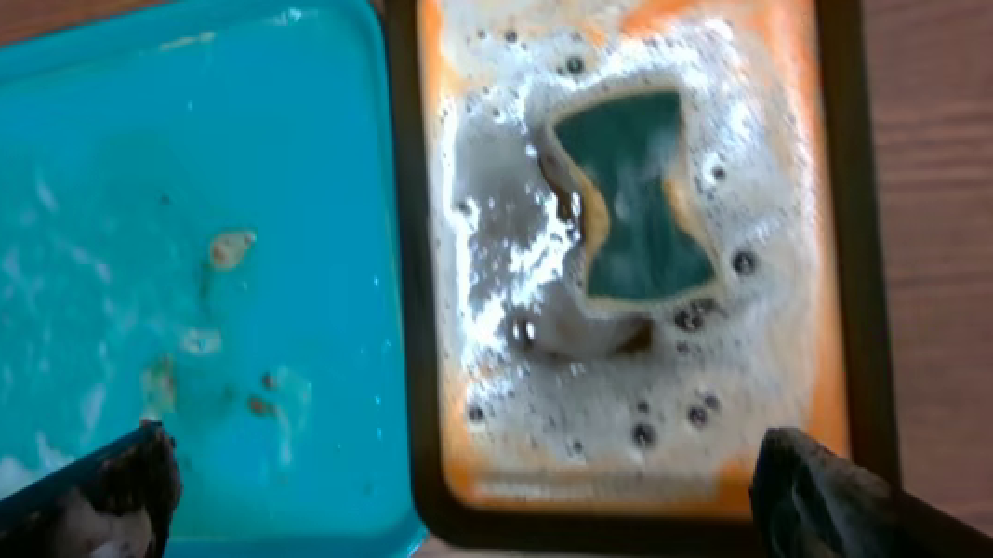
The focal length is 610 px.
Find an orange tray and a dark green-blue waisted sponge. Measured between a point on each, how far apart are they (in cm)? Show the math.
Orange tray: at (811, 374), depth ≈ 24.8 cm
Dark green-blue waisted sponge: at (635, 207), depth ≈ 24.6 cm
Offset across the image ≈ 10.1 cm
Depth offset = 24.8 - 24.6 = 0.2 cm
Total distance = √(offset across the image² + depth offset²) = √(10.1² + 0.2²) = 10.1 cm
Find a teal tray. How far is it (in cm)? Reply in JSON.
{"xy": [60, 151], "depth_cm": 35.3}
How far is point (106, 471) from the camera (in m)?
0.079
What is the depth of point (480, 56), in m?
0.286
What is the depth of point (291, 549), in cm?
30.4
